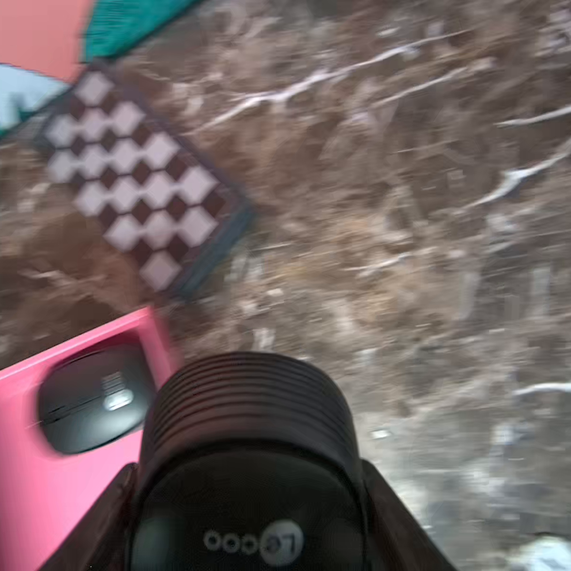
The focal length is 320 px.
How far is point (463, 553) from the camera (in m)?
0.27
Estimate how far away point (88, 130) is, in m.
0.35
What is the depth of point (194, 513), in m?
0.07
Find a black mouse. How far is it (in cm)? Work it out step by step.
Location: (98, 393)
Endpoints: (39, 420), (152, 378)
Size in pixels = sqrt((152 - 39)^2 + (420 - 378)^2) = 121 px
Real size: about 8.1 cm
Distance from the camera = focal length * real size / size in pixels = 320 * 8.1 / 121 = 21.4 cm
